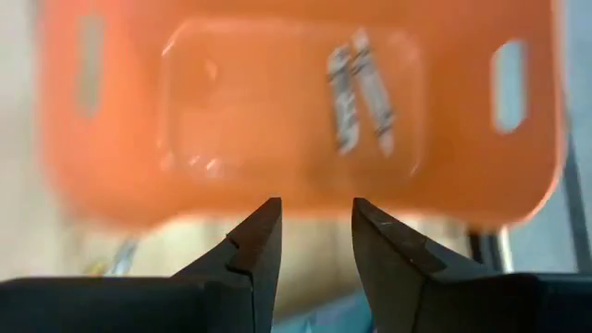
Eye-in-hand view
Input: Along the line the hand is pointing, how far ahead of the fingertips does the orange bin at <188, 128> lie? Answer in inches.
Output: 6.1 in
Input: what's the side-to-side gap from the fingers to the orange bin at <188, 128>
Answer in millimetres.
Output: 102 mm left
